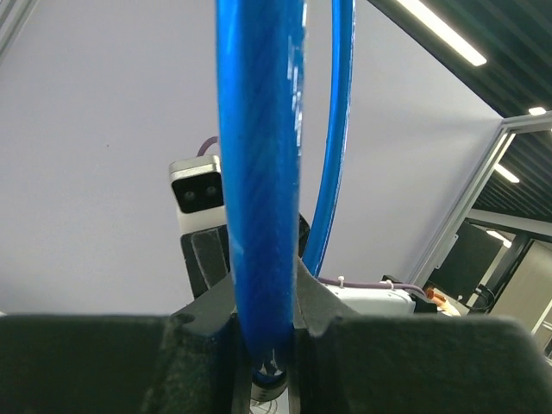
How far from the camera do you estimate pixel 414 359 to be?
0.03 meters

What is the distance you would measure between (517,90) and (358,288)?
2.76 meters

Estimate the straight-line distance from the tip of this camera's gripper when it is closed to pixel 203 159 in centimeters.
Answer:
15.0

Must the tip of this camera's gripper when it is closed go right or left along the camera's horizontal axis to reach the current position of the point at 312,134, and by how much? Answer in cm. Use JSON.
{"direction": "right", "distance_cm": 7.9}

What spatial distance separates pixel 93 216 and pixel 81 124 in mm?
190

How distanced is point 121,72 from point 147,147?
157 mm

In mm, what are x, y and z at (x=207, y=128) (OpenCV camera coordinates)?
(-153, -177, 719)

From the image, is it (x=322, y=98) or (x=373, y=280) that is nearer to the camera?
(x=322, y=98)

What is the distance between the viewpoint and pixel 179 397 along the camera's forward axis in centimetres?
3.0

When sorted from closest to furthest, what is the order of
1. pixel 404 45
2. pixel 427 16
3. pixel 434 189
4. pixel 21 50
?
1. pixel 21 50
2. pixel 404 45
3. pixel 434 189
4. pixel 427 16

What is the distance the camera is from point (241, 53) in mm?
53

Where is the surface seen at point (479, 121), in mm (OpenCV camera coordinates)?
(501, -226, 829)

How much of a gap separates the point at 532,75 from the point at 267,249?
2912mm

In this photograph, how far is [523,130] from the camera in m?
0.80

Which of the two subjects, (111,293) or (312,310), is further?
(111,293)

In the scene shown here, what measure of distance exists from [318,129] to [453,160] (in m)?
0.36

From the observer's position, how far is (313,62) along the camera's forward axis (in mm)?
717

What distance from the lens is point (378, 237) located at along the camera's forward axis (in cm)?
82.2

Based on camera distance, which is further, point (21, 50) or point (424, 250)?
point (424, 250)

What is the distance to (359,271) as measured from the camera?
0.82 m

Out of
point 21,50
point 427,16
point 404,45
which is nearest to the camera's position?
point 21,50

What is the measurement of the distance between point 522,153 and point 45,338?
4124 millimetres

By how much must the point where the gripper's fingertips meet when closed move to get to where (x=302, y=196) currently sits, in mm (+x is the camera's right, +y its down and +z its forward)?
(58, -53, 618)

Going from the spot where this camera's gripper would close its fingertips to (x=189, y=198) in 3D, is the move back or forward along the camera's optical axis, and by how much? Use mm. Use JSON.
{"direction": "forward", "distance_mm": 124}

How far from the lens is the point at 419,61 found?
0.77 meters

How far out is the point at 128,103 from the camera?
2.246ft

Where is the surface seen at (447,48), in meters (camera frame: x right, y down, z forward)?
(1.237, -1.196, 2.432)
